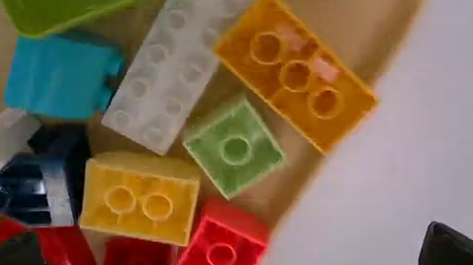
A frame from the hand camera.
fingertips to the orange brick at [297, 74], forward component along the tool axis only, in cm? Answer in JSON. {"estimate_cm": 7.5}
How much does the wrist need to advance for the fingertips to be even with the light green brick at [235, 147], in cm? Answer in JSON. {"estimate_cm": 6.9}
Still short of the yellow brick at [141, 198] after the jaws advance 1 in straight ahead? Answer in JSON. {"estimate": true}
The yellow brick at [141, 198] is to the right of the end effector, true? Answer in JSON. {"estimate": false}
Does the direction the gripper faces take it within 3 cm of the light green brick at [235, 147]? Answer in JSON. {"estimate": true}
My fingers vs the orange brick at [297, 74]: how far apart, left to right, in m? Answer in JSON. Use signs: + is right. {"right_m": 0.026}
